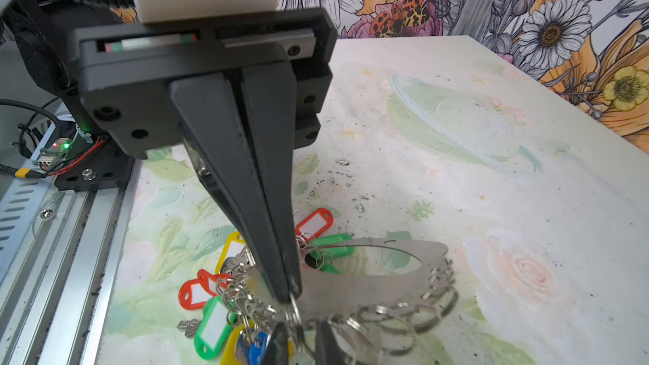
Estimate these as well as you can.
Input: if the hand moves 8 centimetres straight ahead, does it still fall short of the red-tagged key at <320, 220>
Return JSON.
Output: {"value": true}
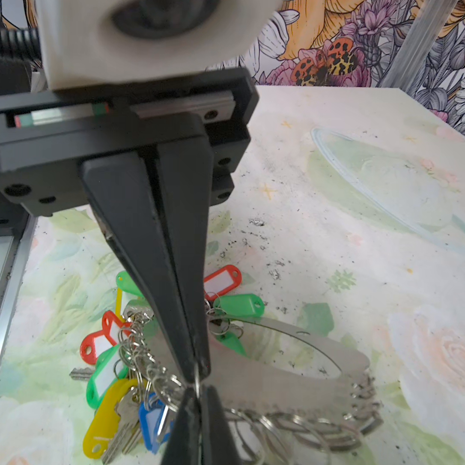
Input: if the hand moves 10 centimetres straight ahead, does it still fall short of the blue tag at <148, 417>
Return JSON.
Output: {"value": false}
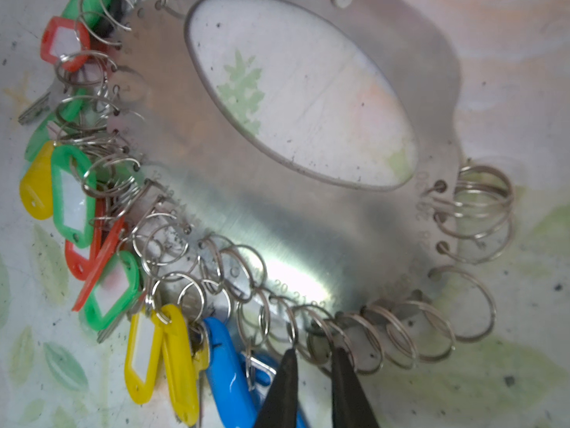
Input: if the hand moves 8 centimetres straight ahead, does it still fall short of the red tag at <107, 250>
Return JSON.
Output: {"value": false}
